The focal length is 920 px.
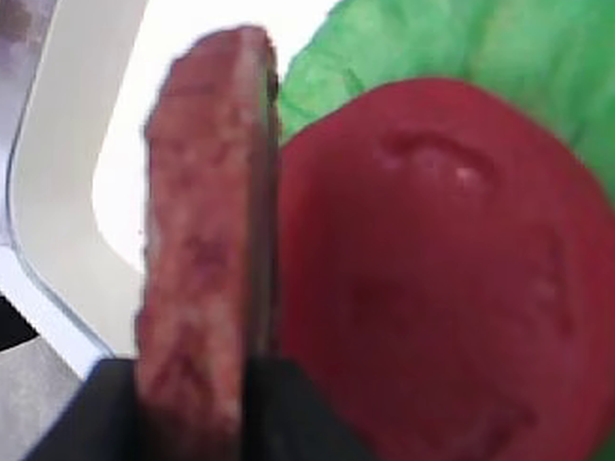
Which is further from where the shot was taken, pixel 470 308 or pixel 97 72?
pixel 97 72

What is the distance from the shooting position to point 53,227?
27.0 centimetres

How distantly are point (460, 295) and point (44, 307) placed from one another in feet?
0.579

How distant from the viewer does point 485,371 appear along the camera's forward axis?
15.4 cm

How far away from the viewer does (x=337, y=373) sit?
0.557 ft

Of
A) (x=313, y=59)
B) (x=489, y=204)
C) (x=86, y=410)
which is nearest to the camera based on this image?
(x=86, y=410)

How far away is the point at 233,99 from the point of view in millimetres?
110

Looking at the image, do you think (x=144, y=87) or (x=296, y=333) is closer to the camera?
(x=296, y=333)

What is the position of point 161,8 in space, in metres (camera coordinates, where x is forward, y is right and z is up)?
(0.258, -0.041, 0.063)

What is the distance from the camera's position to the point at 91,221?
277 millimetres

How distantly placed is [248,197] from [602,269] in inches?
2.53

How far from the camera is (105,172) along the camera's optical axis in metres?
0.276

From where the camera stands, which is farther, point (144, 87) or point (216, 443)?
point (144, 87)

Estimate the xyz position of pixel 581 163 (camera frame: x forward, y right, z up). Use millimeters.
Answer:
(151, 42, 10)

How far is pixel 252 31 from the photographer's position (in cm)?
12.2

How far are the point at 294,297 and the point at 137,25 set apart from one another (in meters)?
0.124

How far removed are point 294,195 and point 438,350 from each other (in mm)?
39

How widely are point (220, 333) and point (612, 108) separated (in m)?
0.083

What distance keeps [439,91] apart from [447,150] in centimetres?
1.1

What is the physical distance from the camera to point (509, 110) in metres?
0.155

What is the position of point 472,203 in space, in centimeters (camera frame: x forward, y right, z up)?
(15.6, 2.7, 0.5)

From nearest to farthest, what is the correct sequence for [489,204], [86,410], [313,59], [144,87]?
[86,410] → [489,204] → [313,59] → [144,87]

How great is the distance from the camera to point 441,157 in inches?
6.30
